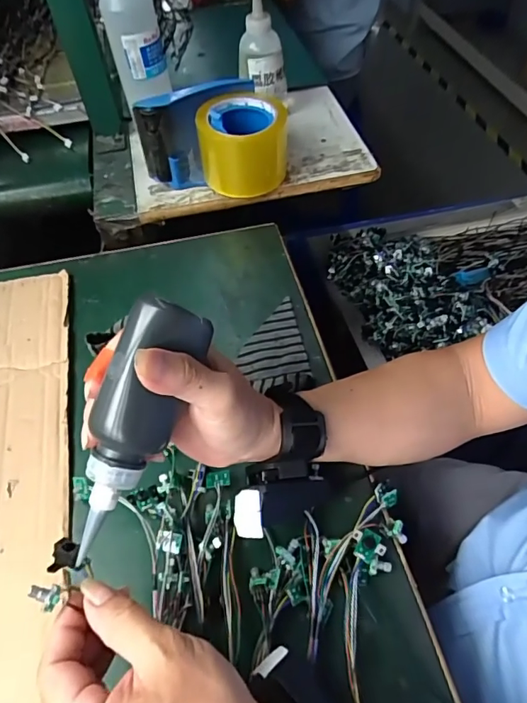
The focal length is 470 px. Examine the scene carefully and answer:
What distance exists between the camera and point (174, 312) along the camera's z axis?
249 mm

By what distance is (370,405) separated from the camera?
0.356 m

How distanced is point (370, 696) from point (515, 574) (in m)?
0.157

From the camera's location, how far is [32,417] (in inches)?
16.35

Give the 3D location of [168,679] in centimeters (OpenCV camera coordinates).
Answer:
(-4.4, 15.2, 21.9)

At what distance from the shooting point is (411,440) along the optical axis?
14.67 inches

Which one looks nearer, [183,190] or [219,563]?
[219,563]

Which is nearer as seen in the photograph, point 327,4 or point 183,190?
point 183,190

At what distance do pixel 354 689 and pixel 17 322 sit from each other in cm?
43.4

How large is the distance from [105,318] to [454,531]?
416 mm

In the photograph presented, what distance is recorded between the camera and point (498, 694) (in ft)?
1.144

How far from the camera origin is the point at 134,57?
56.1 centimetres

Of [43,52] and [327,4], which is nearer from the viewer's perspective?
[43,52]

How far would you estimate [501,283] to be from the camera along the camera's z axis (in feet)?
2.393

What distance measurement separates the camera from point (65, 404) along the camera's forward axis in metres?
0.423

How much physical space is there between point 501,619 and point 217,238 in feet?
1.522

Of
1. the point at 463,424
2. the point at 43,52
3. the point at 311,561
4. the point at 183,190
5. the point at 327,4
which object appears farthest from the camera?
the point at 327,4

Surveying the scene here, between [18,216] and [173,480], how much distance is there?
1.492ft

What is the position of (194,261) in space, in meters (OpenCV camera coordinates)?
(-0.079, -0.103, 0.541)

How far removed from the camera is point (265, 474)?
32.7 centimetres

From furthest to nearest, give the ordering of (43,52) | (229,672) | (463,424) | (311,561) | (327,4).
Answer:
(327,4) > (43,52) > (463,424) > (311,561) > (229,672)

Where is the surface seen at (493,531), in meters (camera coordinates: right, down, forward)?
(0.205, 0.160, 0.419)

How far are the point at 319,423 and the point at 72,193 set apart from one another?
1.600 feet
